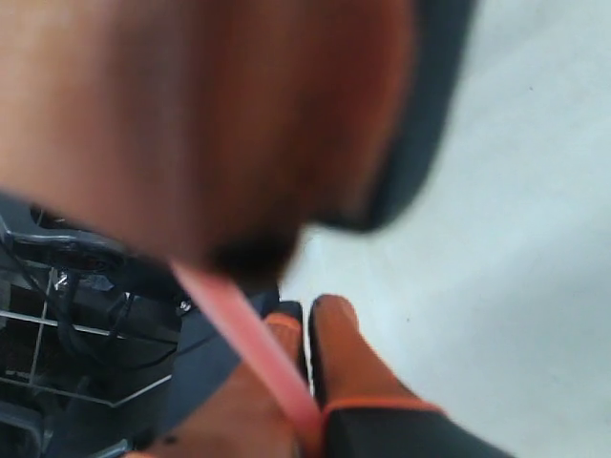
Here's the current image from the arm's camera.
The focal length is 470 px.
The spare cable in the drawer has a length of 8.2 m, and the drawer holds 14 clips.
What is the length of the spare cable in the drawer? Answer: The spare cable in the drawer is 8.2 m long.
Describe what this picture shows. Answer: A close-up wrist-camera view shows a blurry brownish shape and a thin pinkish-red strip in front of orange and black gripper fingers, with a pale surface on the right and dark equipment on the left.
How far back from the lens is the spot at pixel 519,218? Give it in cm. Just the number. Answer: 30.2
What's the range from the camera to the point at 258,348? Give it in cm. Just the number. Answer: 7.5
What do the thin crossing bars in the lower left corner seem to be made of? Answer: Metal wire
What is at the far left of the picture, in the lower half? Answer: It is a dark area with black equipment, a cable and what looks like a metal wire rack.
